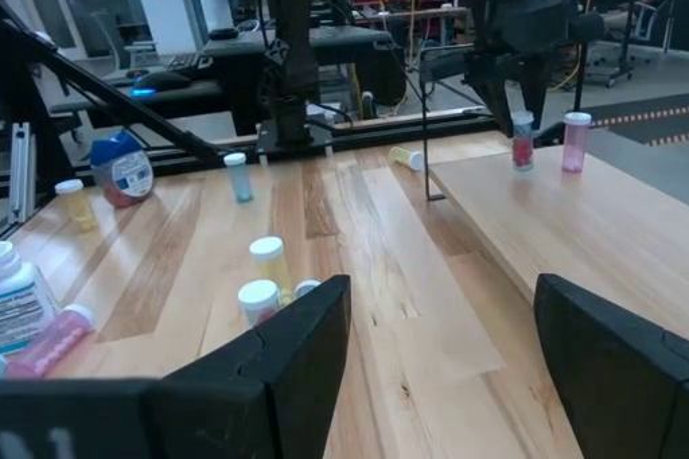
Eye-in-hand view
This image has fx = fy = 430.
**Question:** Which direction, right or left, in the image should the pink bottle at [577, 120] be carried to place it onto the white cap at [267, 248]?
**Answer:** Left.

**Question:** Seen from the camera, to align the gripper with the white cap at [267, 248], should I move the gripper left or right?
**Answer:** Left.

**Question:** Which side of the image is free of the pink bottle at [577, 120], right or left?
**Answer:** Left.

